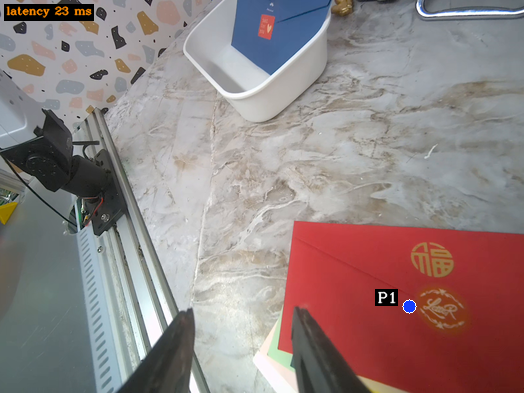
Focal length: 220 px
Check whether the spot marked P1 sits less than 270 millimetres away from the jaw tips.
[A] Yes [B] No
A

